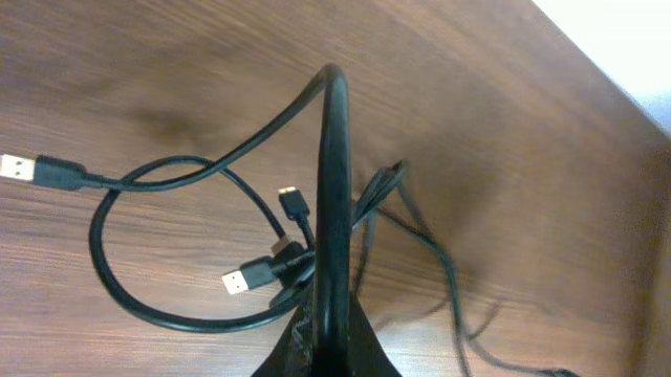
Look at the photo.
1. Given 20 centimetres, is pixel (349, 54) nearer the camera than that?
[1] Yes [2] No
[2] No
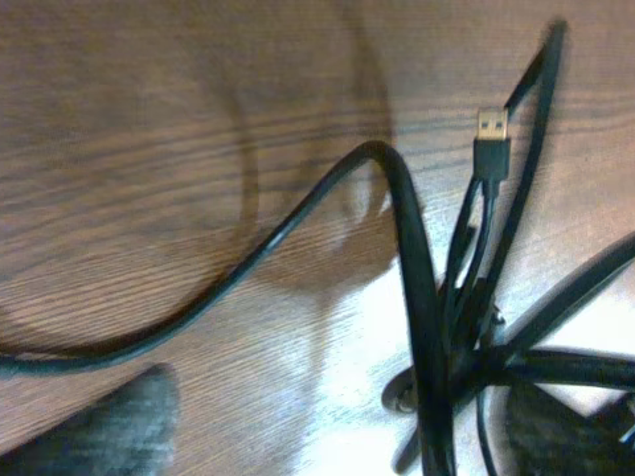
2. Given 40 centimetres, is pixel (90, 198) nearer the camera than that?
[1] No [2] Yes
[2] Yes
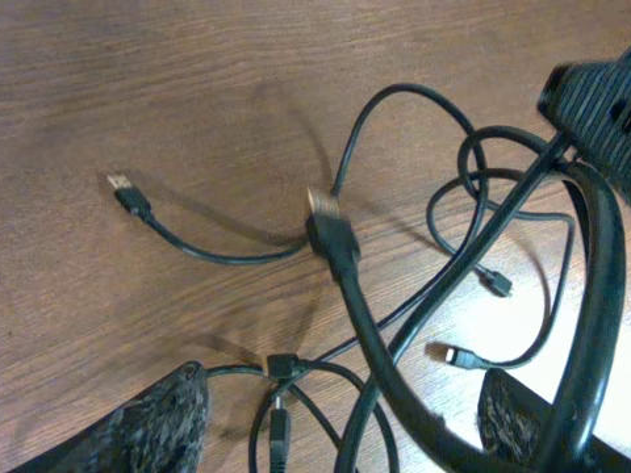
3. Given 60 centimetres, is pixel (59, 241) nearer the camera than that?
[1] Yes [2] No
[1] Yes
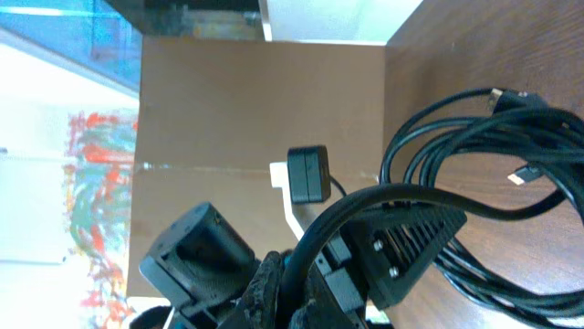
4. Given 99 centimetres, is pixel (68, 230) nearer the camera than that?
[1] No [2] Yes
[1] No
